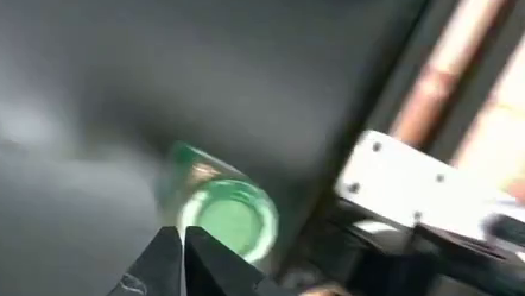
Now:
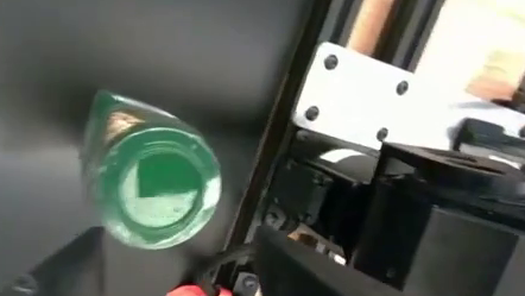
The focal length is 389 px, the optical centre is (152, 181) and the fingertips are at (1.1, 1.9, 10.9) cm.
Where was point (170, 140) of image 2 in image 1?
[242, 192]
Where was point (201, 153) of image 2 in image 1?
[265, 206]
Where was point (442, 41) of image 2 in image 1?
[483, 144]
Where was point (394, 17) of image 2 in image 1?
[439, 116]
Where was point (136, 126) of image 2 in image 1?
[215, 176]
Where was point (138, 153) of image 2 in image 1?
[218, 197]
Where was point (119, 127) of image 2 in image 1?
[201, 175]
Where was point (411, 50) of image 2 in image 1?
[452, 148]
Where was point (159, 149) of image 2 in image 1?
[233, 197]
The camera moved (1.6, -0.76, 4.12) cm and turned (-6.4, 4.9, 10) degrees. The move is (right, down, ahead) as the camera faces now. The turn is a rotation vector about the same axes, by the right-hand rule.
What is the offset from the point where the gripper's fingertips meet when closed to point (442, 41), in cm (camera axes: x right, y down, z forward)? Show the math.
Same point in image 1: (483, 144)
Lens distortion: small
Corrected for the turn = (483, 144) rotated by (6.4, -4.9, -10) degrees = (422, 51)
Shift in x = 422 - 442 = -20 px
Pixels from centre = 422 - 152 = 270 px
Depth = (focal length · move right - pixels from centre · move ahead) / shift = (389 · 1.6 - 270 · 4.12) / (-20) = (622.4 - 1112.4) / (-20) = -490 / (-20) = 24.5 cm
Right of the camera ≈ 18.6 cm
Down from the camera ≈ -8.9 cm
From the fingertips = (right, down, depth) - fingertips = (18.6, -8.9, 24.5) - (1.1, 1.9, 10.9) = (17.5, -10.8, 13.6) cm
Between the fingers? no
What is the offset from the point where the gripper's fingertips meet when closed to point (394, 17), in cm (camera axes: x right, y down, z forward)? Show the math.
Same point in image 1: (439, 116)
Lens distortion: small
Corrected for the turn = (439, 116) rotated by (6.4, -4.9, -10) degrees = (380, 30)
Shift in x = 380 - 394 = -14 px
Pixels from centre = 380 - 152 = 228 px
Depth = (focal length · move right - pixels from centre · move ahead) / shift = (389 · 1.6 - 228 · 4.12) / (-14) = (622.4 - 939.36) / (-14) = -316.96 / (-14) = 22.6 cm
Right of the camera ≈ 14.3 cm
Down from the camera ≈ -9.7 cm
From the fingertips = (right, down, depth) - fingertips = (14.3, -9.7, 22.6) - (1.1, 1.9, 10.9) = (13.2, -11.6, 11.7) cm
Between the fingers? no
